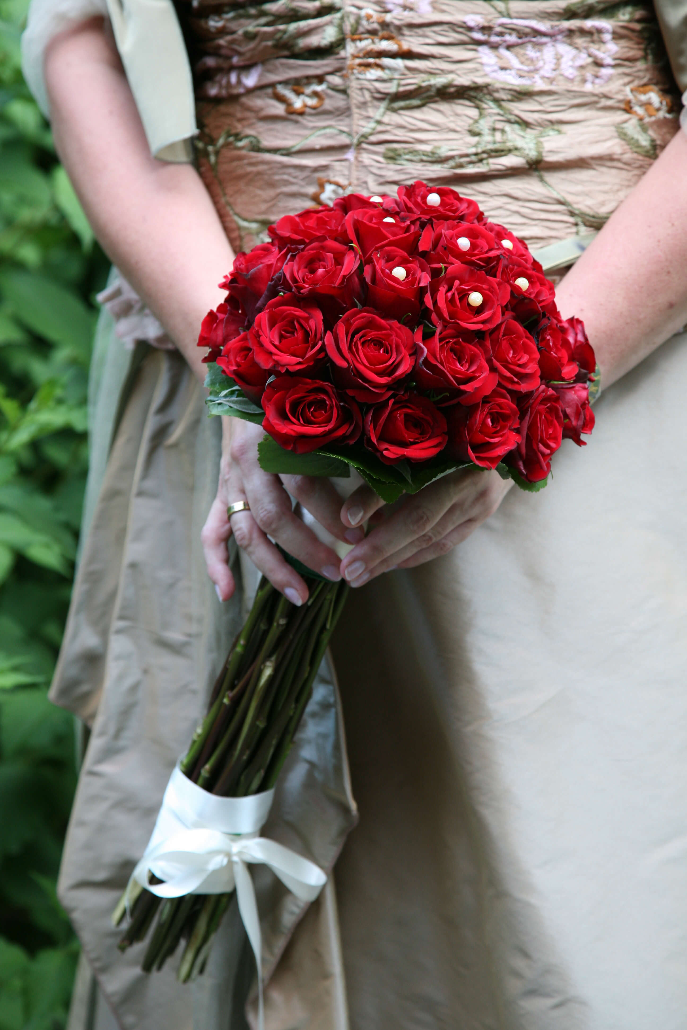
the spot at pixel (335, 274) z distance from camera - 480 mm
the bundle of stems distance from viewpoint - 599 mm
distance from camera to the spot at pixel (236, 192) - 669 mm
